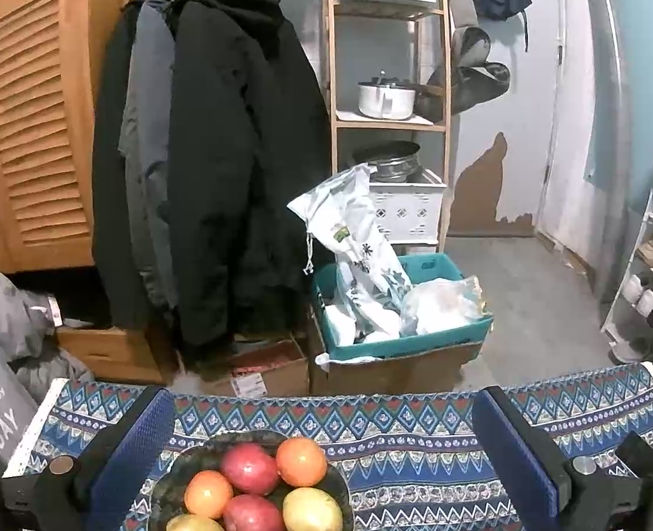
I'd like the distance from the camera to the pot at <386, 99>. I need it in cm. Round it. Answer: approximately 81 cm
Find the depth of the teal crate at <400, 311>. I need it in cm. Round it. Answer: approximately 73 cm
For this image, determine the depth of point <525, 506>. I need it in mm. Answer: approximately 63 mm
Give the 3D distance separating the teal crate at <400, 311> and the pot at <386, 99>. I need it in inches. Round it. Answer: approximately 20 in
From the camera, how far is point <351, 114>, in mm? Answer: approximately 902 mm
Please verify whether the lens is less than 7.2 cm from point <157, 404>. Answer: no
